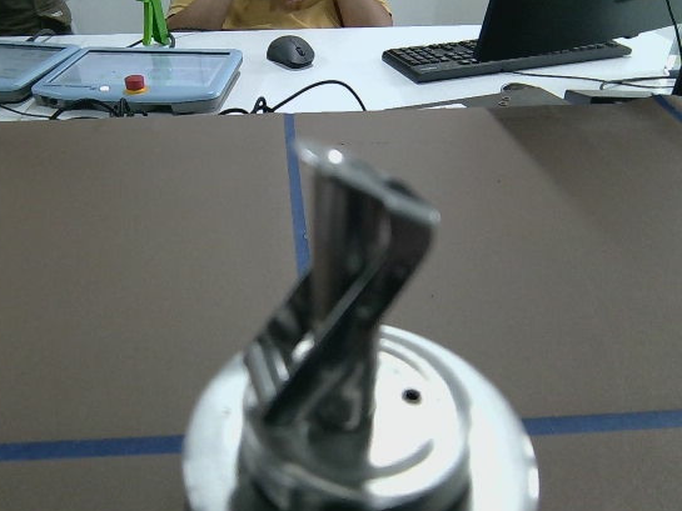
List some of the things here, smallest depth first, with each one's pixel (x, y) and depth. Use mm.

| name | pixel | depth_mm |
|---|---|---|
| black keyboard | [448, 60] | 1014 |
| black computer mouse | [290, 51] | 1051 |

